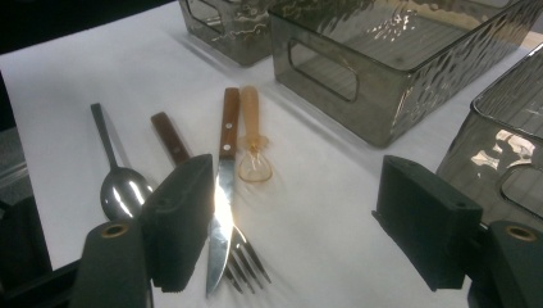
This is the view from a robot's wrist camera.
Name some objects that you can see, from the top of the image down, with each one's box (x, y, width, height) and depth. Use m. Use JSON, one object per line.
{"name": "transparent gray plastic bin", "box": [269, 0, 274, 148], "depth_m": 0.192}
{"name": "transparent gray plastic bin", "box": [178, 0, 97, 65], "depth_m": 0.302}
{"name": "transparent gray plastic bin", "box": [437, 45, 106, 186], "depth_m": 0.155}
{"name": "knife with wooden handle", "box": [206, 89, 33, 207], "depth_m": 0.197}
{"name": "metal spoon", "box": [91, 103, 61, 116], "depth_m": 0.214}
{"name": "fork with wooden handle", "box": [151, 112, 121, 181], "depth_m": 0.185}

